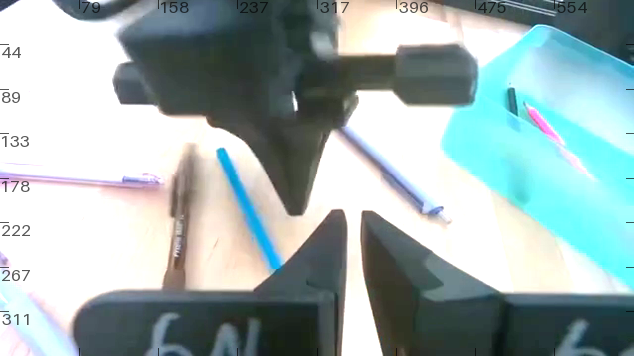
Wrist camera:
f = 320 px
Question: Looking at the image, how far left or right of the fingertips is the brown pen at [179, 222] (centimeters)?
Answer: left by 9.7 centimeters

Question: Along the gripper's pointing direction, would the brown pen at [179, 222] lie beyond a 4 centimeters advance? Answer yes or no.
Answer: yes

